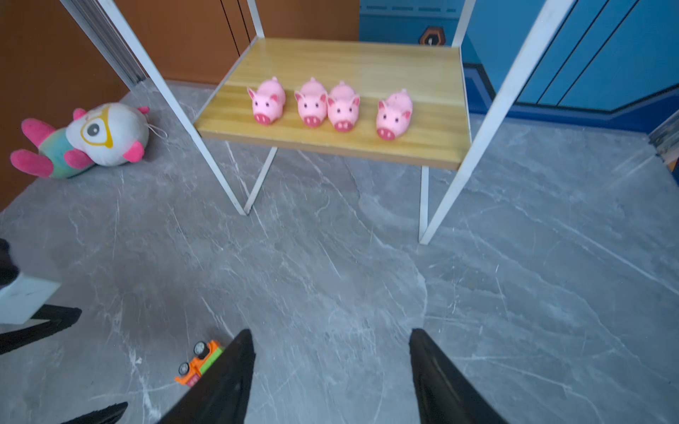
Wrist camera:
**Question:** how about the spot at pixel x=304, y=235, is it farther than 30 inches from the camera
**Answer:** no

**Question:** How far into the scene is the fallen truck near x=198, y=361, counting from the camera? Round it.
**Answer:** about 10 inches

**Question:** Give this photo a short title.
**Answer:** Pink Pigs on a Shelf

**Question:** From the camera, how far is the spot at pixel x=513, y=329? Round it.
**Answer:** about 11 inches

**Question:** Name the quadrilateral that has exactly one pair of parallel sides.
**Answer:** A trapezoid (trapezium in British English)

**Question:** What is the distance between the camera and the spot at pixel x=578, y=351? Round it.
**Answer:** about 11 inches

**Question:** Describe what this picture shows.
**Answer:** Four pink toy pigs sit in a row on a wooden shelf with a white metal frame, above a grey marbled floor where a plush toy and a small colorful toy vehicle lie, with dark gripper fingers at the bottom edge.

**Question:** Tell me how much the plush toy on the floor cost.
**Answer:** The photo doesn't show what the plush toy cost, so I can't tell.

